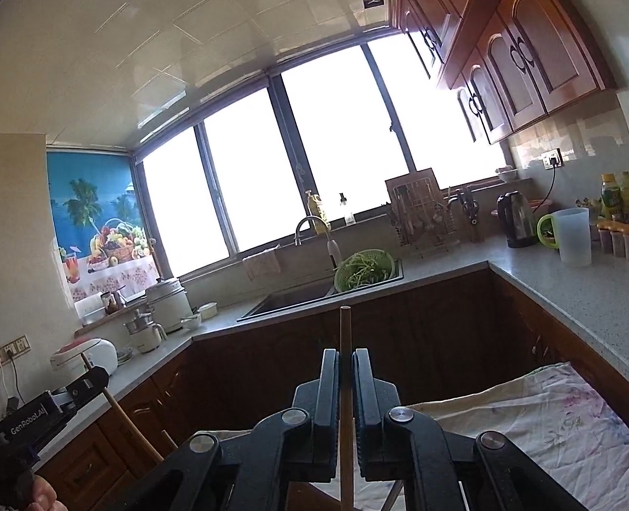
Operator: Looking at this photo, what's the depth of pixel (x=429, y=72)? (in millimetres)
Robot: Around 1379 mm
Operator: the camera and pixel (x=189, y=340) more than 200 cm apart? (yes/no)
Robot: No
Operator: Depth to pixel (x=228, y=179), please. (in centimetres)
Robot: Around 205.7 cm
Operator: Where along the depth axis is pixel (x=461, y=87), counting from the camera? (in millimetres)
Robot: Around 1283 mm
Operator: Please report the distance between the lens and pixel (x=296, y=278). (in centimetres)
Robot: Around 179.3 cm
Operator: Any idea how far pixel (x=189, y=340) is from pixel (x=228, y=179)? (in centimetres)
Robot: Around 117.9 cm
